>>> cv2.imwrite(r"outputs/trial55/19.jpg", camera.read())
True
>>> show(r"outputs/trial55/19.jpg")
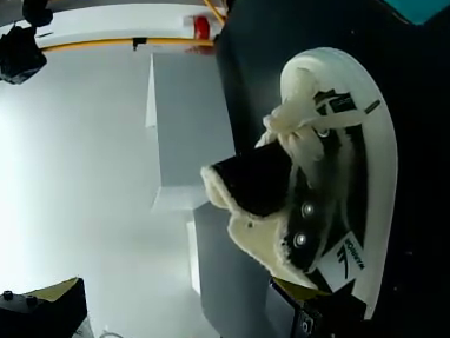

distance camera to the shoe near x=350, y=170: 15.4 cm
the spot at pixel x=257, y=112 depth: 37.1 cm
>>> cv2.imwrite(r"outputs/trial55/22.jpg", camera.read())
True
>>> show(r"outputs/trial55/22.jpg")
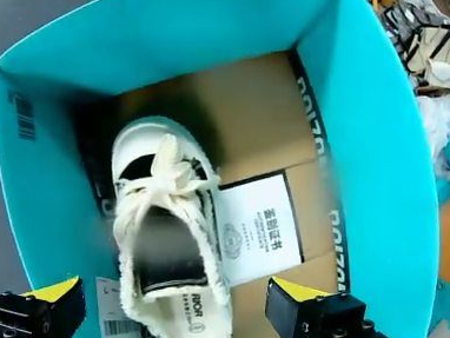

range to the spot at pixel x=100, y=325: 15.4 cm
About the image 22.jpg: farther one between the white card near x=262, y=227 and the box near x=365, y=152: The white card
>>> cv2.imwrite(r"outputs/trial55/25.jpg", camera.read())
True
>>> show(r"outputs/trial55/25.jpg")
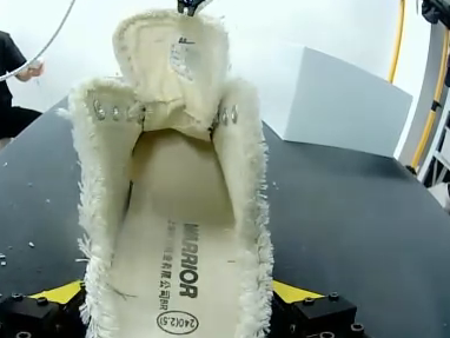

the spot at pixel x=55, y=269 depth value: 11.4 cm
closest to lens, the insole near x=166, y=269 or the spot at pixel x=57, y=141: The insole near x=166, y=269
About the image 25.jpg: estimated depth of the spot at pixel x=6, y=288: 8.8 cm
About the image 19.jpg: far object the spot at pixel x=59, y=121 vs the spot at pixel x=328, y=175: The spot at pixel x=59, y=121
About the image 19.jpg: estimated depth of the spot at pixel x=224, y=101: 48.5 cm
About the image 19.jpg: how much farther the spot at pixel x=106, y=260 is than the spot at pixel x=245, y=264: 94.9 cm
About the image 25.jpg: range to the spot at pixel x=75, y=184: 18.7 cm
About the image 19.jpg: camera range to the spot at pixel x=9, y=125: 133.4 cm
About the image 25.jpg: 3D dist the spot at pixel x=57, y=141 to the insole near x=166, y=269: 24.0 cm
